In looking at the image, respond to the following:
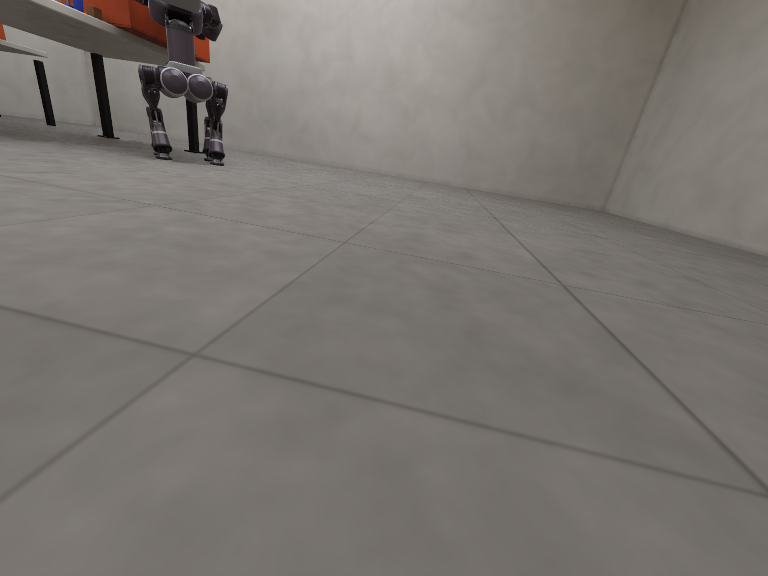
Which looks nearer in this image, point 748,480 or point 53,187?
point 748,480

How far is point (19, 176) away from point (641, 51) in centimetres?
588.8

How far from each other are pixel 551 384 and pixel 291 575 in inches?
14.09

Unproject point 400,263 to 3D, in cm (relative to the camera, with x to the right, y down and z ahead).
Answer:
(4.1, -6.2, 81.5)

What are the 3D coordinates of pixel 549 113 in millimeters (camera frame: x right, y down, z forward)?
(2250, -2373, 4412)

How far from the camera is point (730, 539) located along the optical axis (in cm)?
25.8

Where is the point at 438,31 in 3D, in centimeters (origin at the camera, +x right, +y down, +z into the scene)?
(72.5, -341.1, 431.5)

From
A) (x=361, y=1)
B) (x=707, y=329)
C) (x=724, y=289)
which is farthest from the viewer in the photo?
(x=361, y=1)

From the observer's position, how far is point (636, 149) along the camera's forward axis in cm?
420.6

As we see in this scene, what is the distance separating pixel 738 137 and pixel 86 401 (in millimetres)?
4313

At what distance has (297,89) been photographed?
4.859m

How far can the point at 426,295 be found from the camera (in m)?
0.642

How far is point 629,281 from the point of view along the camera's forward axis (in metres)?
1.004

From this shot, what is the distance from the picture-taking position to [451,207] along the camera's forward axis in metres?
2.171

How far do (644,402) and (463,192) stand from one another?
3.734 m

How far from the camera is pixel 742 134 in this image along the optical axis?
2.715 meters

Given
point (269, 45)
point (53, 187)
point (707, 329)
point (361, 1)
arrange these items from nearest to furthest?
point (707, 329) → point (53, 187) → point (361, 1) → point (269, 45)

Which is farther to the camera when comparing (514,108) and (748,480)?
(514,108)

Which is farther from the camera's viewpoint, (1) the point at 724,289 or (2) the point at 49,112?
(2) the point at 49,112

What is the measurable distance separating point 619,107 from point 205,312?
5599 mm

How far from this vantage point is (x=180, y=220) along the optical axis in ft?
2.875

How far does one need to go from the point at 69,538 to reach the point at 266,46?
6.036 metres

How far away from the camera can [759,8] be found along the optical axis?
2804mm
